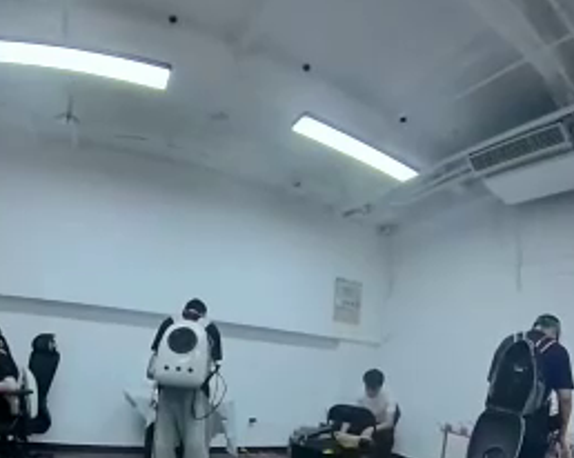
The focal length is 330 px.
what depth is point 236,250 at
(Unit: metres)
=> About 4.10 m.
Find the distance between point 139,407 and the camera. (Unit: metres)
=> About 2.53 m.
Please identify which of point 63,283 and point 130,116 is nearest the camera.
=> Point 63,283.
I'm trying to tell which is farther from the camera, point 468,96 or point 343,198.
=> Point 343,198.
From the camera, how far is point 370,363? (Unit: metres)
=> About 4.64 m.
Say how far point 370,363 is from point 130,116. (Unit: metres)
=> About 4.44 m.
